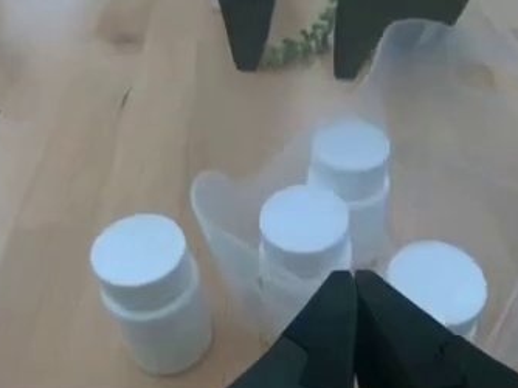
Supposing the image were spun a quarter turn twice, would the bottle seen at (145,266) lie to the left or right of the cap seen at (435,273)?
Right

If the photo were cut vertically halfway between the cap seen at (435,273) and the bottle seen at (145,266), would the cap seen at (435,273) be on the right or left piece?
Right

